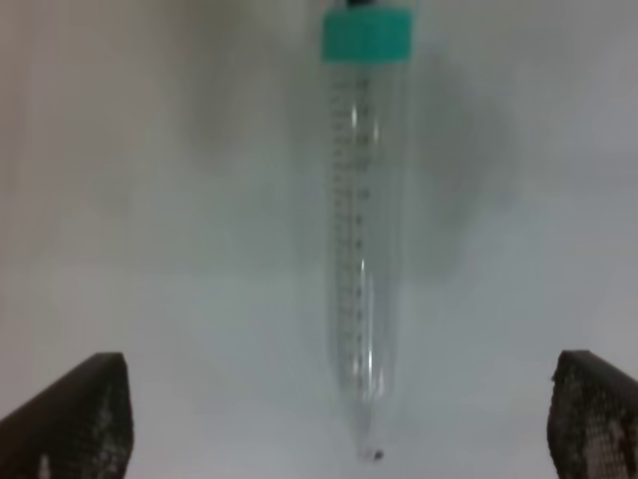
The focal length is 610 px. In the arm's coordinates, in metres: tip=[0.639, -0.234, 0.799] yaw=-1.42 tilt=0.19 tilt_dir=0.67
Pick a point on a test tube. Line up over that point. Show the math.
Test tube: at (364, 249)
Where the gripper would land: (341, 301)
Gap right in the image ≈ 0.006 m
Gap up in the image ≈ 0.015 m
Image right, in the arm's axes = (cos(yaw), sin(yaw)) = (cos(-1.42), sin(-1.42)) = (0.150, -0.989)
Image up, in the arm's axes = (-sin(yaw), cos(yaw)) = (0.989, 0.150)
Move = gap right × image right + gap up × image up = 0.006 × (0.150, -0.989) + 0.015 × (0.989, 0.150) = (0.016, -0.004) m
Target = tip + move = (0.639, -0.234) + (0.016, -0.004) = (0.655, -0.238) m
Distance to move = √(0.016² + (-0.004)²) = 0.016 m
Lined up already (within 0.02 m)? 0.016 < 0.02, so yes
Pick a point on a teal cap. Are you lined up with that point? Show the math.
Teal cap: at (367, 35)
Where the gripper would land: (341, 301)
Gap right in the image ≈ 0.005 m
Gap up in the image ≈ 0.071 m
Image right, in the arm's axes = (cos(yaw), sin(yaw)) = (cos(-1.42), sin(-1.42)) = (0.150, -0.989)
Image up, in the arm's axes = (-sin(yaw), cos(yaw)) = (0.989, 0.150)
Move = gap right × image right + gap up × image up = 0.005 × (0.150, -0.989) + 0.071 × (0.989, 0.150) = (0.071, 0.006) m
Target = tip + move = (0.639, -0.234) + (0.071, 0.006) = (0.710, -0.228) m
Distance to move = √(0.071² + 0.006²) = 0.071 m
Lined up (within 0.02 m)? 0.071 ≥ 0.02, so no
